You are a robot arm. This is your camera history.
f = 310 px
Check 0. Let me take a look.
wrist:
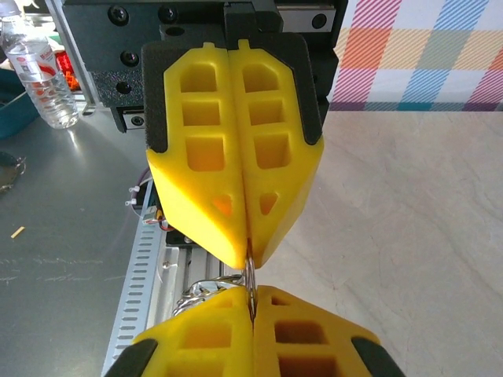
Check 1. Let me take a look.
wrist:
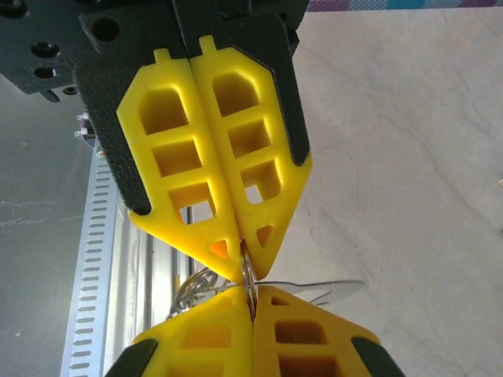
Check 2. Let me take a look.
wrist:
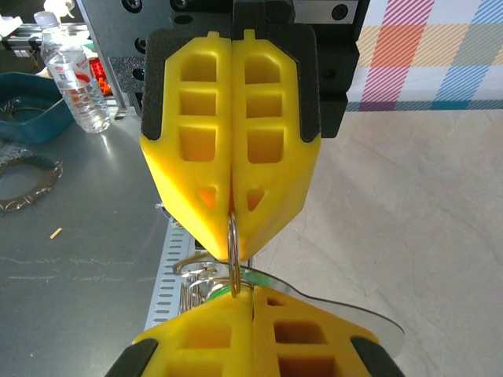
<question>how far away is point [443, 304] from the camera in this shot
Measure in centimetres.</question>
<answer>39.8</answer>
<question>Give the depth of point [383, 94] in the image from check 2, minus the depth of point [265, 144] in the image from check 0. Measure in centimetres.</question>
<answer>63.5</answer>
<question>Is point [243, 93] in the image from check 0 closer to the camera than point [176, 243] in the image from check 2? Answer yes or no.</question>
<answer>Yes.</answer>
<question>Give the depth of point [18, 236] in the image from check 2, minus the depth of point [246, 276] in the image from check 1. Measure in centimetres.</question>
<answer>40.3</answer>
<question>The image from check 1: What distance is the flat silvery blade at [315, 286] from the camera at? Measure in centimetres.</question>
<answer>36.1</answer>
